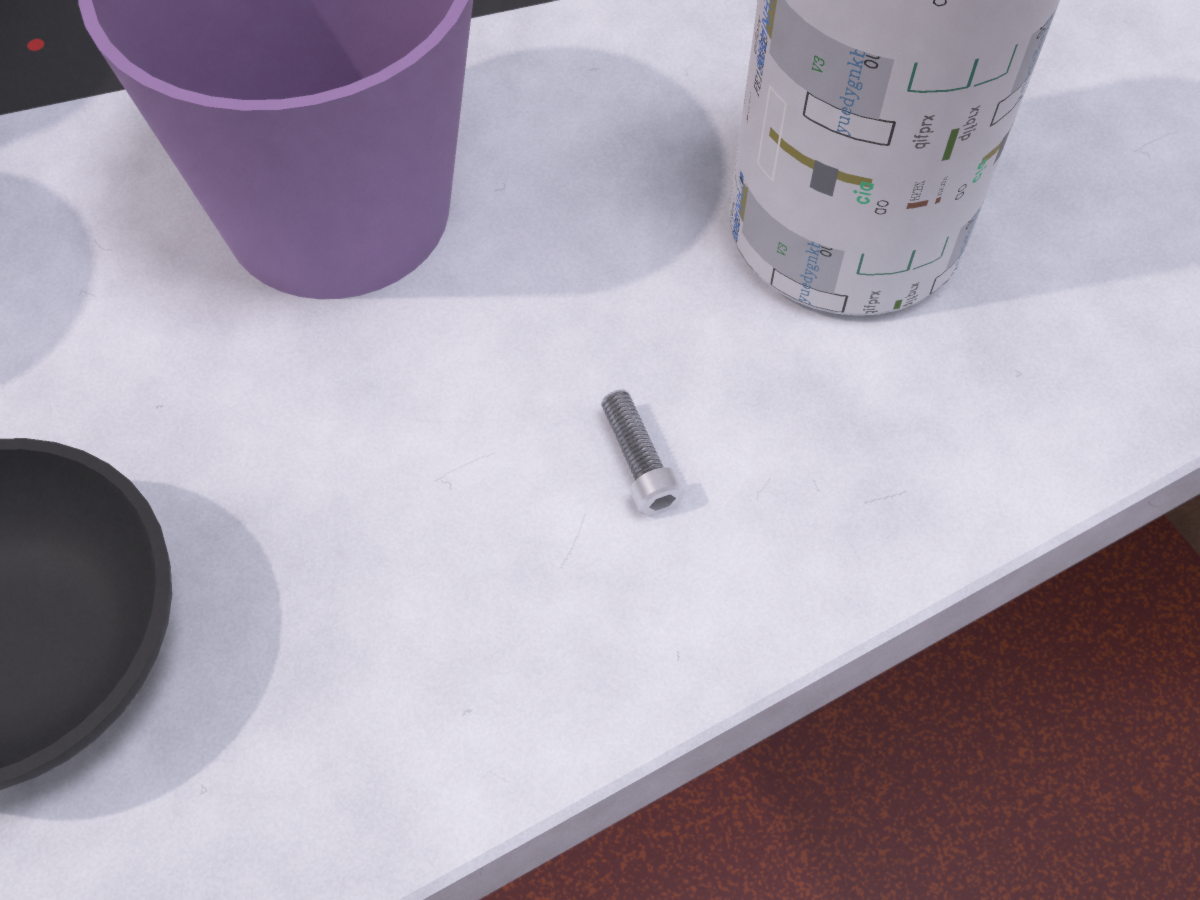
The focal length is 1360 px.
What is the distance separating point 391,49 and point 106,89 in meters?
0.10

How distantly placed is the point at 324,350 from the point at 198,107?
85 mm

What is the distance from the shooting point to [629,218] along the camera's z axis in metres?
0.38

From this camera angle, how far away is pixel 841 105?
30.2cm

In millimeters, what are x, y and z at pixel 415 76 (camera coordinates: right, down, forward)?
(-41, -83, 301)

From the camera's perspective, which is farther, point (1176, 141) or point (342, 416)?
point (1176, 141)

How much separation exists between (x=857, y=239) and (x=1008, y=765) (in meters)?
0.82

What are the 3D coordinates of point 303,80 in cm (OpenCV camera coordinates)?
(-8.3, -10.4, 38.3)

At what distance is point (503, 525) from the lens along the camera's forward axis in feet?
1.10

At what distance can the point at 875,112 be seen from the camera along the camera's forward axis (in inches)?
11.80

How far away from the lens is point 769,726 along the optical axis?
32.9 cm

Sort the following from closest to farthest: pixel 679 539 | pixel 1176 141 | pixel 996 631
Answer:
pixel 679 539, pixel 1176 141, pixel 996 631

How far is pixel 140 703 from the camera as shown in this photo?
1.019 ft

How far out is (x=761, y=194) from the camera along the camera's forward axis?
345 millimetres

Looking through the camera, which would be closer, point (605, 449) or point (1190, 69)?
point (605, 449)

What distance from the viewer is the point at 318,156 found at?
30.7 cm

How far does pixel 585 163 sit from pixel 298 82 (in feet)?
0.28
